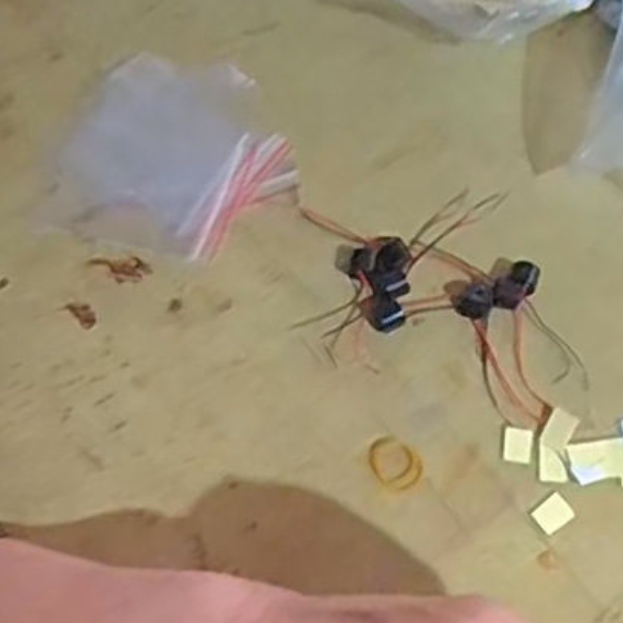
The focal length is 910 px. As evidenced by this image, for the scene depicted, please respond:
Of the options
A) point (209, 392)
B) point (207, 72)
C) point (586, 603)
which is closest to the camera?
point (586, 603)

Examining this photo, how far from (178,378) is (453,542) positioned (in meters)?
0.121

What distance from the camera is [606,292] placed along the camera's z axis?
14.68 inches

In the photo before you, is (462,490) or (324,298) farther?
(324,298)

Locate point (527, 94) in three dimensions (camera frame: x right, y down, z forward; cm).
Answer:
(10.0, -10.1, 42.2)

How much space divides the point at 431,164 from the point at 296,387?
12.3cm

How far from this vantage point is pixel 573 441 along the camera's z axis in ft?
1.123

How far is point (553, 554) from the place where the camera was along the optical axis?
32.7 cm

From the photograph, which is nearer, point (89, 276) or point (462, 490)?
point (462, 490)

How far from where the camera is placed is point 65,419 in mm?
346

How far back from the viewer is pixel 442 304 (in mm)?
369

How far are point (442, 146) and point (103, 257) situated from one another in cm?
15.7

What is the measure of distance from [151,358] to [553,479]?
161 mm

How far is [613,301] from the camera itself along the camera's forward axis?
37.1 centimetres

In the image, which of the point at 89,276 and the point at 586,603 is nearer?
the point at 586,603

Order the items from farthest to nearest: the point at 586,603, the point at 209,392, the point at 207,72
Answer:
1. the point at 207,72
2. the point at 209,392
3. the point at 586,603

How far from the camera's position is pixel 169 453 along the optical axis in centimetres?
34.1

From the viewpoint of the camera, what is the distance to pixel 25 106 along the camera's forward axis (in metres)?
0.426

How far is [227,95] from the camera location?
1.348 ft

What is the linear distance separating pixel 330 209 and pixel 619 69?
13.5cm

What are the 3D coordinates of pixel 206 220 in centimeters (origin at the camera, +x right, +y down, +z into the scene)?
(-4.4, -3.9, 38.4)

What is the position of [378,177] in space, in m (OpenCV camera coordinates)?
(0.029, -0.059, 0.400)

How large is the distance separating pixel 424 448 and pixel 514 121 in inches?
6.48
